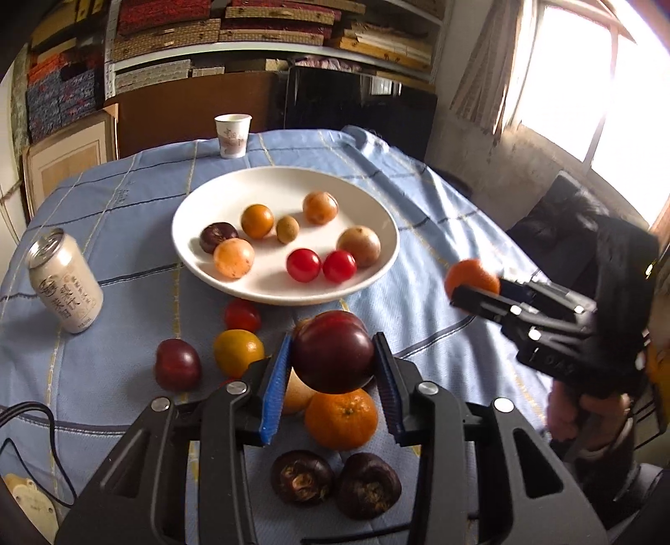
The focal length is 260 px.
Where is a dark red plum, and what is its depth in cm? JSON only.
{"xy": [333, 354], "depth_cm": 9.8}
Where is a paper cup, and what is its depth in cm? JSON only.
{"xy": [233, 134], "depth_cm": 41.6}
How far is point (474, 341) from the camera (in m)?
0.233
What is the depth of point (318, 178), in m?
0.367
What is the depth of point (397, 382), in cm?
7.9
